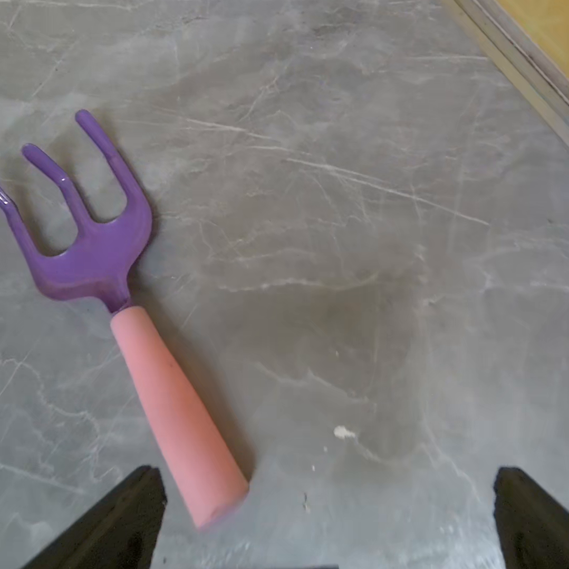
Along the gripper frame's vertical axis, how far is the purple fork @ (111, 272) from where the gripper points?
up by 8 mm
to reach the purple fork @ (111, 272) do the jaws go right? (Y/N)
N
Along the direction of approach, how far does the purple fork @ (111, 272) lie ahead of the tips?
108 mm
